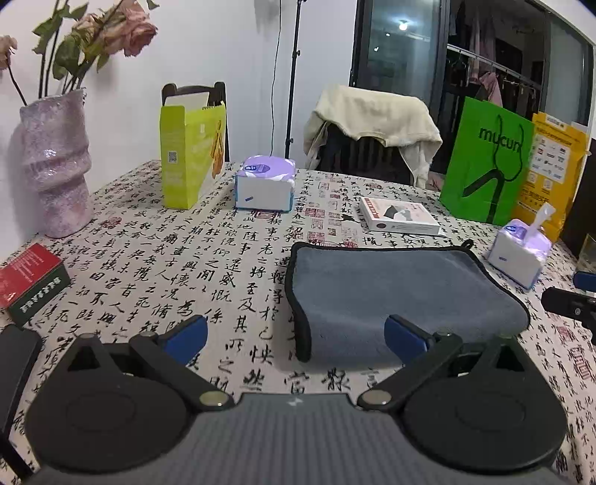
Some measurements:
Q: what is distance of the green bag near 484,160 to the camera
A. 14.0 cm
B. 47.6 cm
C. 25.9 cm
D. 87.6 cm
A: B. 47.6 cm
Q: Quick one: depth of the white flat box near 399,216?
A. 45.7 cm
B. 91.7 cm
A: A. 45.7 cm
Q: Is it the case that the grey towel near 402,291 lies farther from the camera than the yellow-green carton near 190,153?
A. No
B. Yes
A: A. No
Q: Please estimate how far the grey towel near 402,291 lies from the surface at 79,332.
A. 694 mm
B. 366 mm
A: B. 366 mm
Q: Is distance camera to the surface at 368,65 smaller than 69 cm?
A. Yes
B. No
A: B. No
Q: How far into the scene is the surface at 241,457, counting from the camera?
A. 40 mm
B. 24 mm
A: A. 40 mm
